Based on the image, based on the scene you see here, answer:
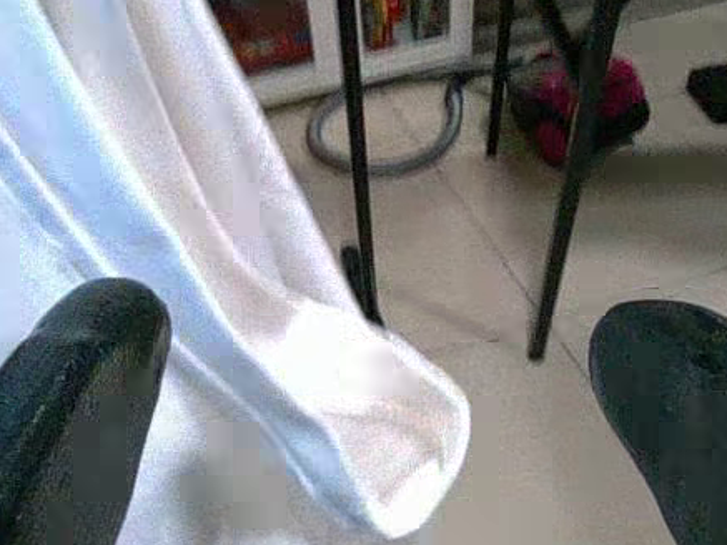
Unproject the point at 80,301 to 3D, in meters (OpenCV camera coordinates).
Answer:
(-0.037, 0.004, 0.088)

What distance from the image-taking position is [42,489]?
6.2cm

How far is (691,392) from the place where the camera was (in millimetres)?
82

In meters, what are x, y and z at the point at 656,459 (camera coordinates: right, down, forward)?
(0.038, 0.025, 0.091)

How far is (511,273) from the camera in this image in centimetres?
111.3

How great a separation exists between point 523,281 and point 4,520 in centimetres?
108.1

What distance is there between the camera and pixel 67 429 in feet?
0.218

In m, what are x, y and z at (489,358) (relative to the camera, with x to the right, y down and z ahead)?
(0.188, 0.128, 1.026)

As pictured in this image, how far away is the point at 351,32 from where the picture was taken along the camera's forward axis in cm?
82.6

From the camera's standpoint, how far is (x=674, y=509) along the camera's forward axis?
87 mm

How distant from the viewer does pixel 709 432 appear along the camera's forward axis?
0.261ft

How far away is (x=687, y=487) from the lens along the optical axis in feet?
0.276

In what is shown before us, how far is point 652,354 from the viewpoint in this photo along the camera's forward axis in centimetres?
8.9
